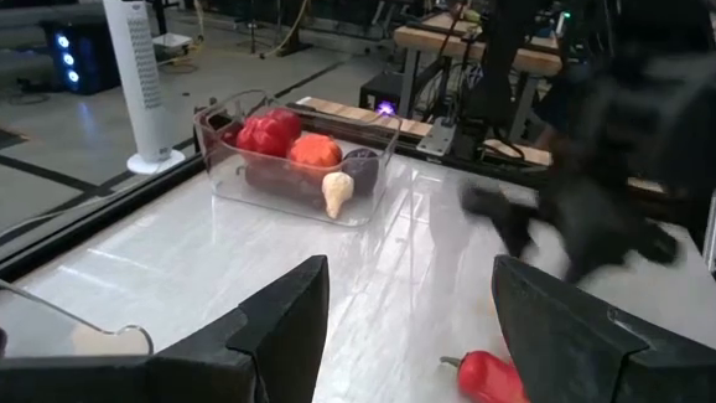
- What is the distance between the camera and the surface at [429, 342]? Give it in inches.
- 15.2 in
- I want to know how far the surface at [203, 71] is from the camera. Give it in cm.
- 396.3 cm
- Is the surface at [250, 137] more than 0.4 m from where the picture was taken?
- yes
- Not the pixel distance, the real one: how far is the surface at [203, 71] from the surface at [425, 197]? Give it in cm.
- 391.1 cm
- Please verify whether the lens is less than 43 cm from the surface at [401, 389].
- yes
